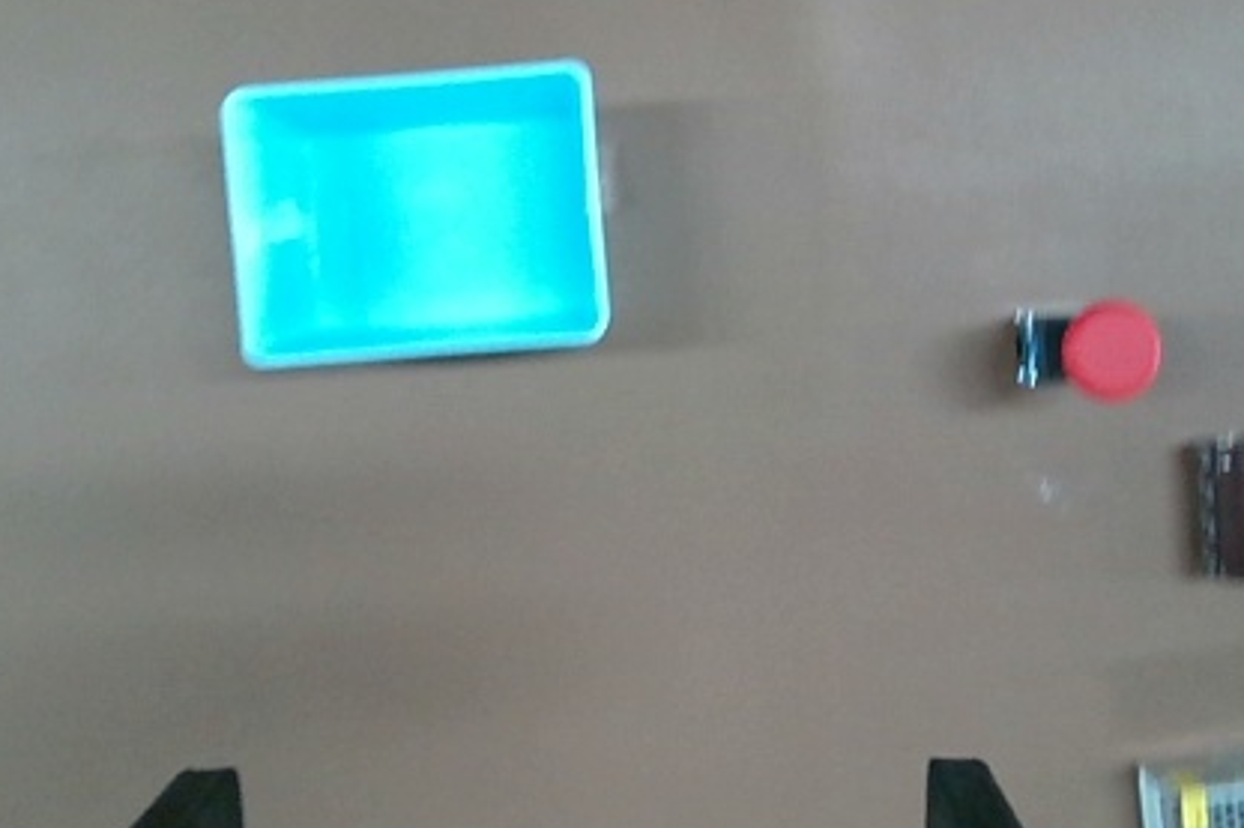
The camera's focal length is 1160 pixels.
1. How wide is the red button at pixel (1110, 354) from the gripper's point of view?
Best guess: 1.5in.
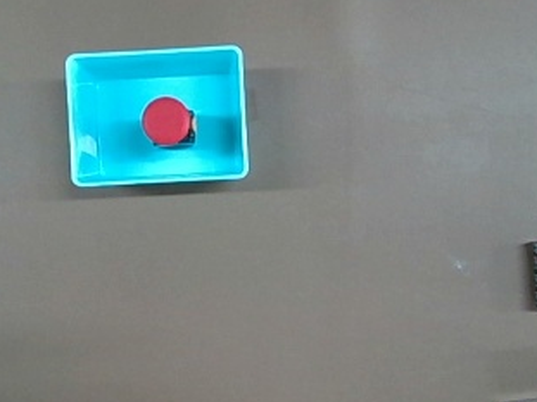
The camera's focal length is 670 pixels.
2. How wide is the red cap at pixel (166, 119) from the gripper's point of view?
Best guess: 1.6in.
